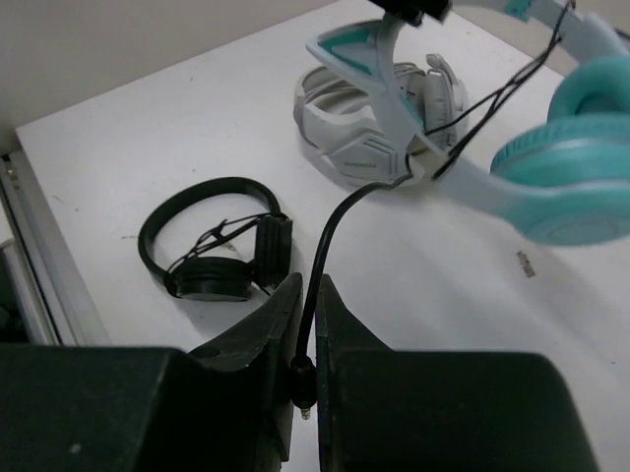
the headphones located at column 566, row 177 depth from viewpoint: 19cm
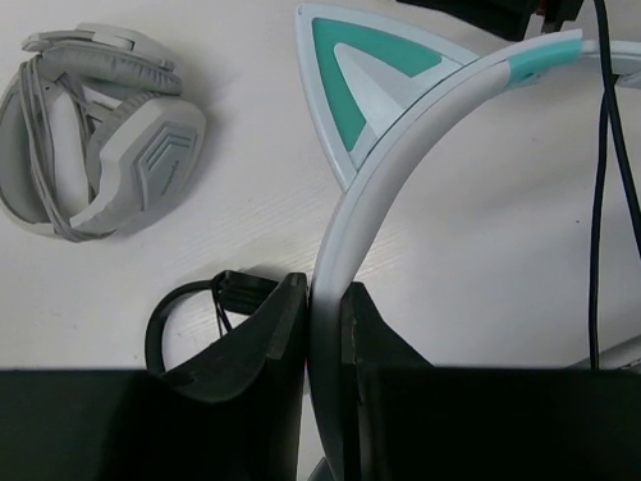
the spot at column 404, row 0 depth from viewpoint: 29cm
